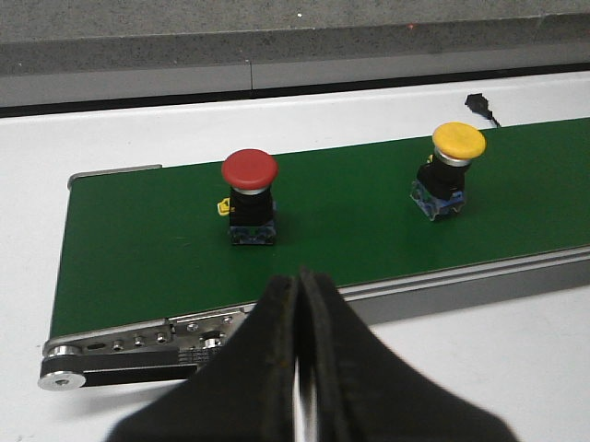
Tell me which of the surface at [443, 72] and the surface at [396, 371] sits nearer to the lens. surface at [396, 371]
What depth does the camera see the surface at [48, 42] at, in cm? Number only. 48.9
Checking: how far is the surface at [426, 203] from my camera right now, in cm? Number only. 37.8
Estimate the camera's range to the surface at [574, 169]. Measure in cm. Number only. 43.2
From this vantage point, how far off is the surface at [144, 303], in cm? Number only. 31.9
